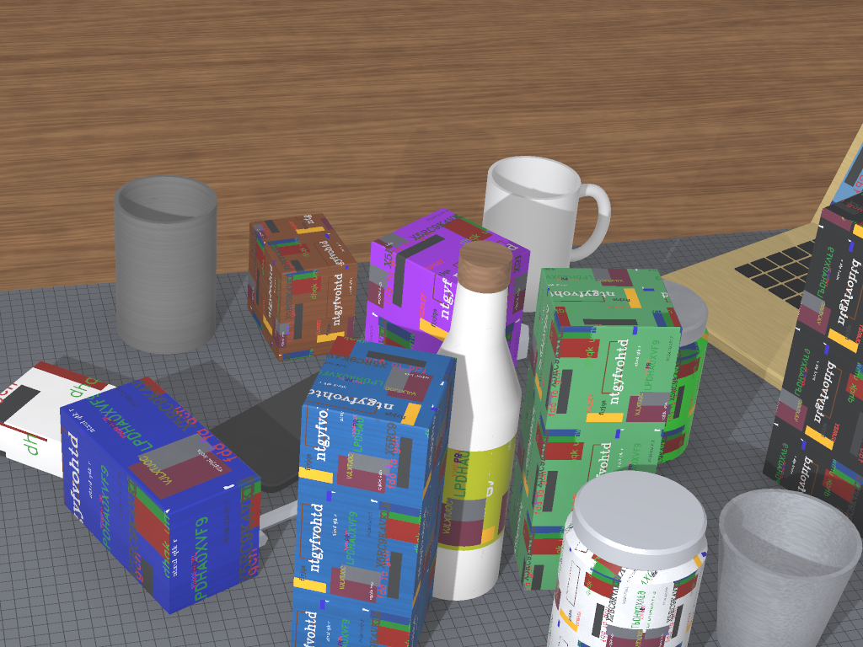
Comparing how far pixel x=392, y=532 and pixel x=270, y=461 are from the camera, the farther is pixel x=270, y=461.
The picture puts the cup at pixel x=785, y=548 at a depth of 106.9cm.
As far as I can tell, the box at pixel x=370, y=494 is 94.9cm from the camera.
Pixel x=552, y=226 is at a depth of 132.9cm.
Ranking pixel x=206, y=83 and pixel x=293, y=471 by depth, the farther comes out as pixel x=206, y=83.
